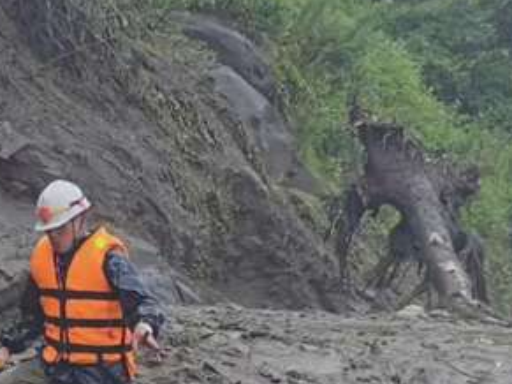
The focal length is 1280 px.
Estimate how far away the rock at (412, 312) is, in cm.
1358.6
